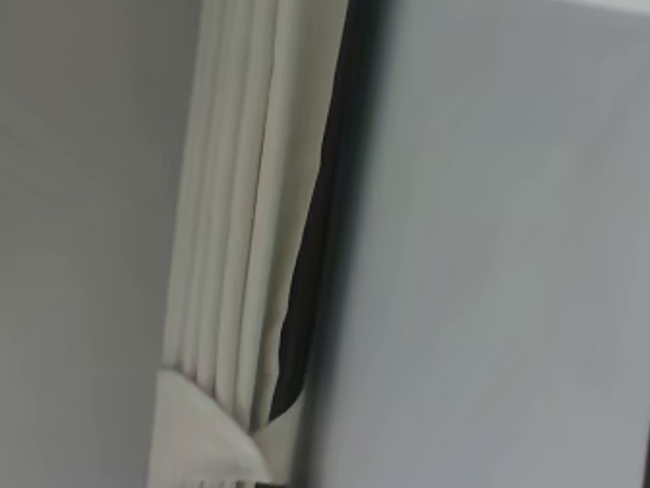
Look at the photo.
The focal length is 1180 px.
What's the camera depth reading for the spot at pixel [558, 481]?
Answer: 71.7 centimetres
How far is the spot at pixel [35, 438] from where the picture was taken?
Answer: 141.2 centimetres
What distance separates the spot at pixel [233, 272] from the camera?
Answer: 116.9 centimetres
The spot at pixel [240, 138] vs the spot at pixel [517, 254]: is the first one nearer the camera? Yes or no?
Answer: no
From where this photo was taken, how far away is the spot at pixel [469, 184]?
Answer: 89.1 centimetres
